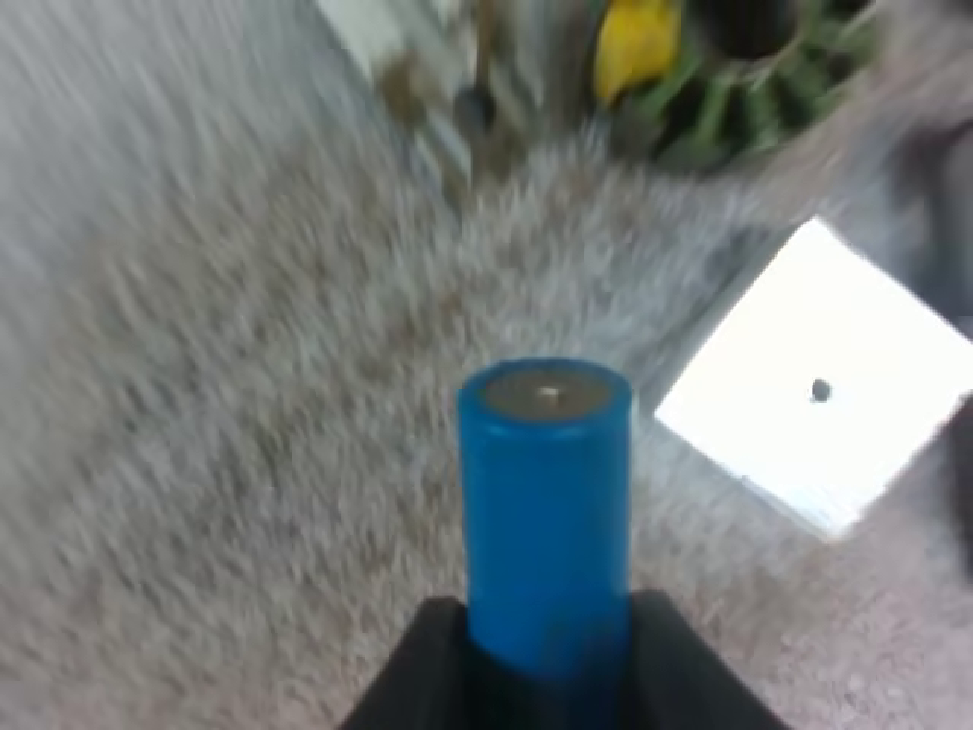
**Question:** Teleop here, how wide is the blue cylinder so I can set the jaws? Use a full sentence.
**Answer:** Side to side, the width of the blue cylinder is about 1.4 cm.

**Question:** Estimate the distance from the camera to the blue cylinder. Tell me briefly.
**Answer:** The depth of the blue cylinder is 7.5 cm.

